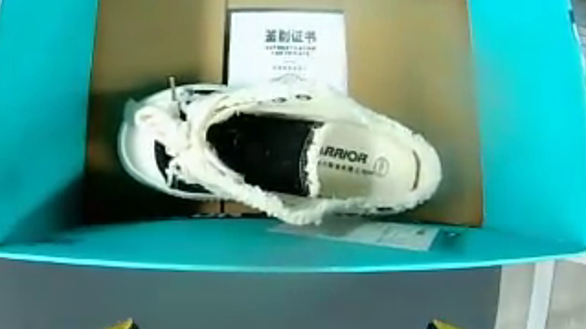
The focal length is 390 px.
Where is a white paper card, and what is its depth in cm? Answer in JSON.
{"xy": [270, 43], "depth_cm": 34.5}
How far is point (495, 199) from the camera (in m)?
0.32
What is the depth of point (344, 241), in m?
0.24
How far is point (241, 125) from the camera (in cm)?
29.3
